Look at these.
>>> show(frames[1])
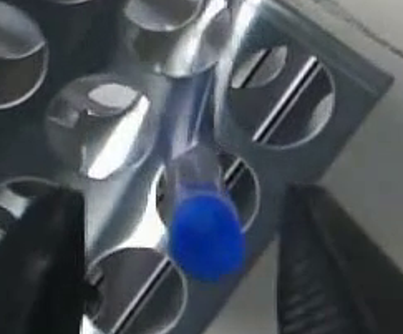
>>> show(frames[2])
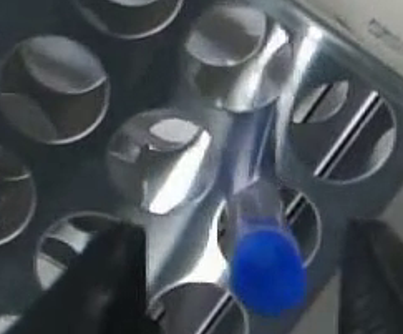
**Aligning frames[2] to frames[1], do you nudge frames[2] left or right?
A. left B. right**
A

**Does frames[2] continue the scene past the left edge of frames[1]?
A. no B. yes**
B

